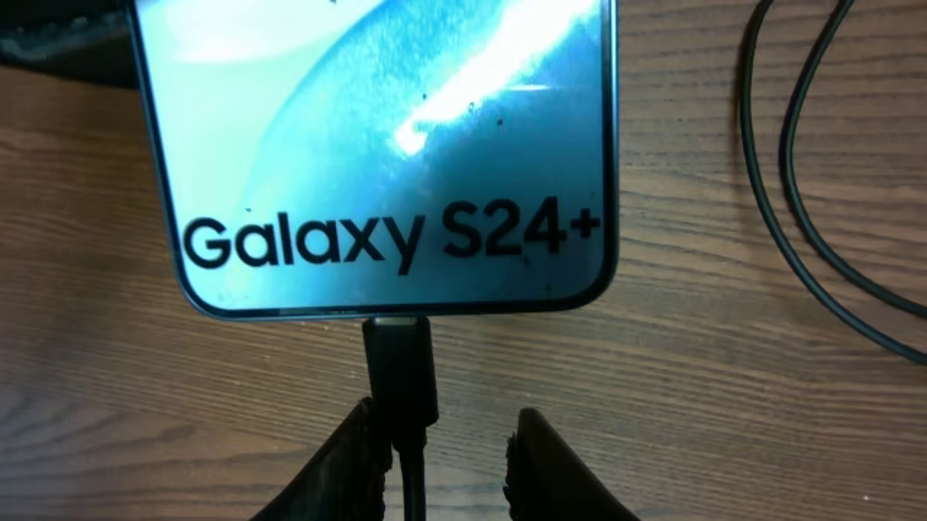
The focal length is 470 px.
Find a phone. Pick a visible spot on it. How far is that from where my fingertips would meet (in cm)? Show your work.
Where the fingertips would meet: pixel (458, 431), depth ≈ 9.5 cm
Phone: pixel (386, 145), depth ≈ 7.2 cm
Ahead = object depth - fingertip depth = 7.2 - 9.5 = -2.3 cm
Right of the fingertips ≈ -1.1 cm
Down from the fingertips ≈ -5.2 cm
Straight-line distance = √(ahead² + right² + down²) = √((-2.3)² + (-1.1)² + (-5.2)²) = 5.8 cm
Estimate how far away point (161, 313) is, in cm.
27.0
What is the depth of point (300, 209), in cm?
7.5
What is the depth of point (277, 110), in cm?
7.2
